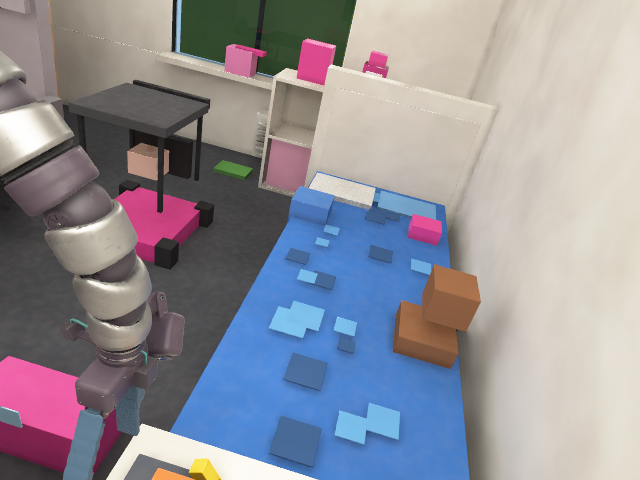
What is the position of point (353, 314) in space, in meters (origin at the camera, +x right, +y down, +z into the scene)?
(0.134, 0.298, 1.807)

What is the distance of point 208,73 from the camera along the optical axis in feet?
12.413

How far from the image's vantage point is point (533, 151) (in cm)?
182.2

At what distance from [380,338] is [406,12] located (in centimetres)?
272.8

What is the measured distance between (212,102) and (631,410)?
389.0 cm

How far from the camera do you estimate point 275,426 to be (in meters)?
1.317

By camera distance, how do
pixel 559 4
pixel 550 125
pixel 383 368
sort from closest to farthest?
pixel 383 368
pixel 550 125
pixel 559 4

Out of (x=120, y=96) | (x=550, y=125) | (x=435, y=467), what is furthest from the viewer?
(x=120, y=96)

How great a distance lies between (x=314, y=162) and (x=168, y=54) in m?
1.877

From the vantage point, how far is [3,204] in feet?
9.291

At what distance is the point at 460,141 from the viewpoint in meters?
2.713

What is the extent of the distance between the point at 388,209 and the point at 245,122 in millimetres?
2030

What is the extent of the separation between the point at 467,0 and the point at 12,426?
364.1 centimetres

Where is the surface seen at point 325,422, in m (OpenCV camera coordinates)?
(0.017, 0.550, 1.362)

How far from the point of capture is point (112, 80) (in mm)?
4156

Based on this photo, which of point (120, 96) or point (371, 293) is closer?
point (371, 293)

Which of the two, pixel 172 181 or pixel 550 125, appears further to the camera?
pixel 172 181

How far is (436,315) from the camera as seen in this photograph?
5.217 ft

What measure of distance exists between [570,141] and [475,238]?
88.1 cm

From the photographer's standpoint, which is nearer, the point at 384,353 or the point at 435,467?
the point at 435,467

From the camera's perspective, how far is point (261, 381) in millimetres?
1442

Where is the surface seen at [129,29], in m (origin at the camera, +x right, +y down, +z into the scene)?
(-1.641, -1.813, 3.895)

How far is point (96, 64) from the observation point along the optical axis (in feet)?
13.485
